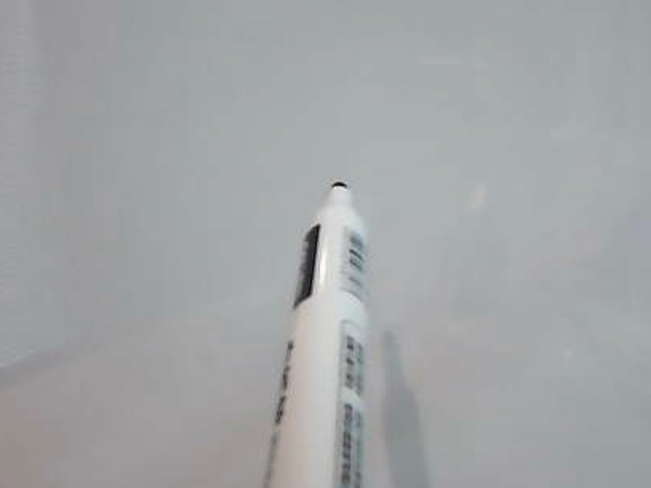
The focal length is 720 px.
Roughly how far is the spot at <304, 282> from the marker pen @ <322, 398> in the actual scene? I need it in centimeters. 4 cm
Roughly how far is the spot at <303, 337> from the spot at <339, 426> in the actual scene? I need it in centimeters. 2 cm
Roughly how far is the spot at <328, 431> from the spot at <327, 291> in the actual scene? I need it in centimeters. 4 cm
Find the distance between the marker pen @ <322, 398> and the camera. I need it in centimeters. 12 cm
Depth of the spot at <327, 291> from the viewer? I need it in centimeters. 14 cm
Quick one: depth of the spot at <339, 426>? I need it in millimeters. 114 mm
